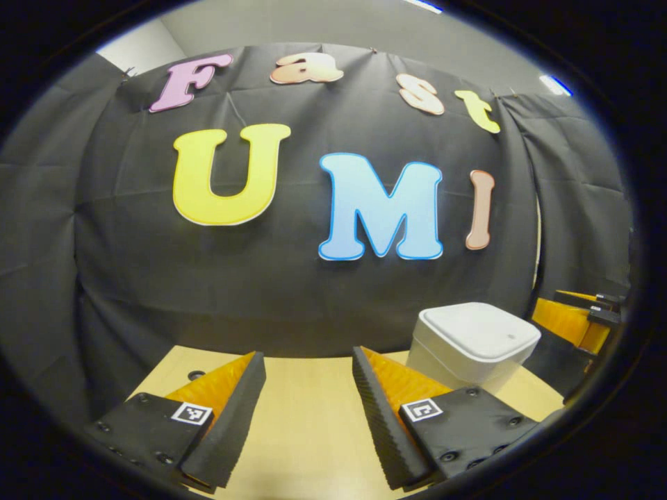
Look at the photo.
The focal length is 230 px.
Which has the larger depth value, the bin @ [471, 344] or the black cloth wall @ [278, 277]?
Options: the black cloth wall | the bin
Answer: the black cloth wall
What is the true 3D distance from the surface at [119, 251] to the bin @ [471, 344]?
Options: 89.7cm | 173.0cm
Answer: 89.7cm
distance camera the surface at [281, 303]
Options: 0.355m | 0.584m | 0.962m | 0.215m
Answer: 0.584m
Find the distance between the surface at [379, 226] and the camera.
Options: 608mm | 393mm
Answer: 608mm
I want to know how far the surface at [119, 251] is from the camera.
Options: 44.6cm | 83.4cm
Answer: 44.6cm
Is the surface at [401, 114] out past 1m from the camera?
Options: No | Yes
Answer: No
